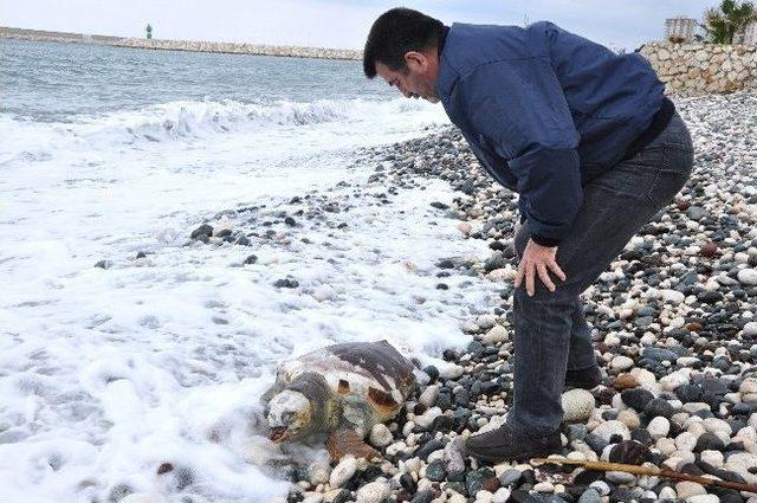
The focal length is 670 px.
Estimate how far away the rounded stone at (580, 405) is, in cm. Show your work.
Endpoints: (578, 388), (578, 422)
Real size: about 16.4 cm
Apparent size = 422 - 388 = 34 px
Distance from the camera = focal length * real size / apparent size = 670 * 16.4 / 34 = 323.2 cm
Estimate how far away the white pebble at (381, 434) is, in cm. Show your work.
Endpoints: (381, 423), (381, 447)
Real size: about 12.7 cm
Apparent size = 447 - 423 = 24 px
Distance from the camera = focal length * real size / apparent size = 670 * 12.7 / 24 = 354.5 cm
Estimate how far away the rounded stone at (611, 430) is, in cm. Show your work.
Endpoints: (591, 433), (629, 429)
Real size: about 17.5 cm
Apparent size = sqrt((629 - 591)^2 + (433 - 429)^2) = 38 px
Distance from the camera = focal length * real size / apparent size = 670 * 17.5 / 38 = 308.6 cm
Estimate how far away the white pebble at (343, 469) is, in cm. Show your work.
Endpoints: (355, 457), (330, 487)
Real size: about 18.1 cm
Apparent size = sqrt((355 - 330)^2 + (487 - 457)^2) = 39 px
Distance from the camera = focal length * real size / apparent size = 670 * 18.1 / 39 = 310.9 cm
